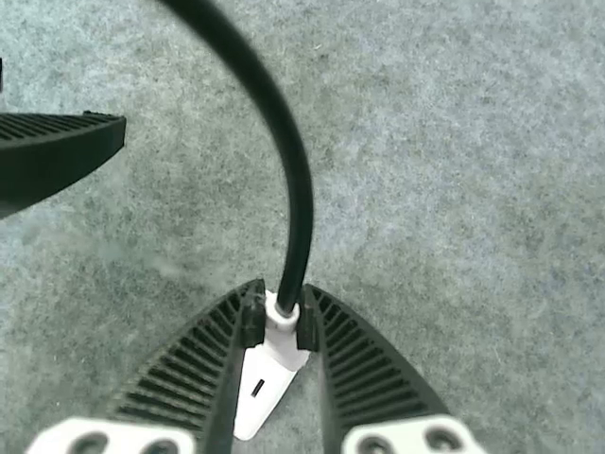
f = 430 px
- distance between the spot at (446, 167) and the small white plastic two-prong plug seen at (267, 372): 0.117 m.
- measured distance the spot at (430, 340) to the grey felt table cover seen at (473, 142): 0.091 m.
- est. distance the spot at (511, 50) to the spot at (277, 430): 0.201 m.
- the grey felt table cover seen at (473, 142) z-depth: 0.196 m.
